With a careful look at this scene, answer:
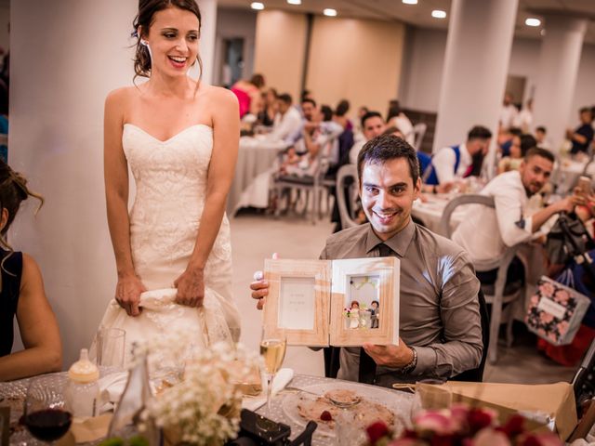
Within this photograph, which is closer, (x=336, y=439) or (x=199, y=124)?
(x=336, y=439)

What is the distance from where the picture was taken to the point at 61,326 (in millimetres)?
3129

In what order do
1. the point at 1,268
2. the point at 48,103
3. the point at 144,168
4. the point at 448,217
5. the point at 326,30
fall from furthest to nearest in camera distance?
the point at 326,30 > the point at 448,217 > the point at 48,103 > the point at 144,168 > the point at 1,268

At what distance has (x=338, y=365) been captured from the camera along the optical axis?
7.69 feet

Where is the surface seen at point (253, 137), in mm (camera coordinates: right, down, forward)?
(-595, -1158, 9266)

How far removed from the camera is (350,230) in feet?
7.84

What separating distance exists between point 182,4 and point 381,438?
69.7 inches

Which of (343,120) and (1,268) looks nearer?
(1,268)

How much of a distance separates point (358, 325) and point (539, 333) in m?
2.88

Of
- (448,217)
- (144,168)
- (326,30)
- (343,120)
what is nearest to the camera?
(144,168)

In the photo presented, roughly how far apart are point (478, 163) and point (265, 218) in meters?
3.01

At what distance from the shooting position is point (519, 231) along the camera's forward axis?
4.20m

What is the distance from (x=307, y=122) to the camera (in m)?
9.09

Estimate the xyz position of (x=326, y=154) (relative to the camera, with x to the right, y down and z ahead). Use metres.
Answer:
(0.37, -0.87, 8.73)

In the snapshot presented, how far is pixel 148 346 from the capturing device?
1207 mm

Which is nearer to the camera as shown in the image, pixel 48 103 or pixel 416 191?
pixel 416 191

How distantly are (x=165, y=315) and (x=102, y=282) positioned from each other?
75 cm

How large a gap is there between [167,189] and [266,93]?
10.0 meters

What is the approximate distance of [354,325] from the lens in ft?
5.80

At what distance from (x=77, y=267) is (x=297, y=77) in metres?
15.0

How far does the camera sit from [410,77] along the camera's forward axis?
19.1m

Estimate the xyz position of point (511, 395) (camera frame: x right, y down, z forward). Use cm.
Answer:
(50, 40, 161)

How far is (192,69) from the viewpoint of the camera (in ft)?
10.6
